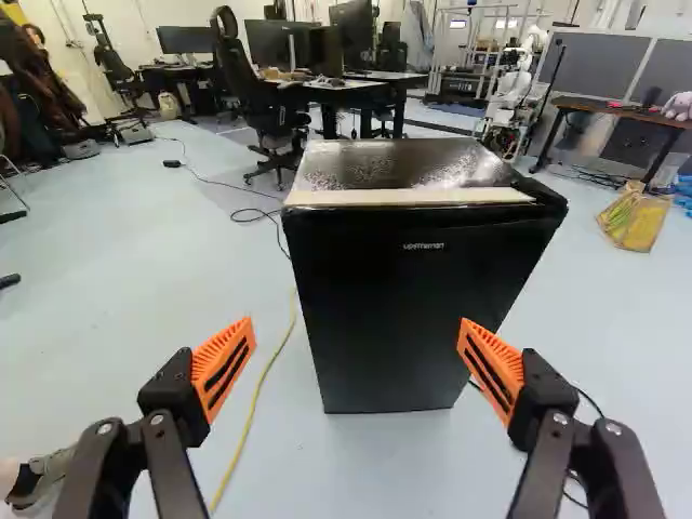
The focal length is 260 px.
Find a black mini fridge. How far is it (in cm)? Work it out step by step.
Location: (400, 293)
Endpoints: (294, 277), (531, 272)
Apparent span = √((531 − 294)² + (277 − 272)²) = 237 px
Actual span ≈ 46.0 cm
Distance = focal length × actual span ÷ apparent span = 260 × 46.0 ÷ 237 = 50.5 cm
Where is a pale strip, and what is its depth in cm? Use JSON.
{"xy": [406, 197], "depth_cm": 44.6}
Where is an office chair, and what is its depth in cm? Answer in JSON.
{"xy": [276, 120], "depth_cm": 204.3}
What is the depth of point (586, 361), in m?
1.096
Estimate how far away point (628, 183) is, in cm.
185.8
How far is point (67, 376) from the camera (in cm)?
103.1
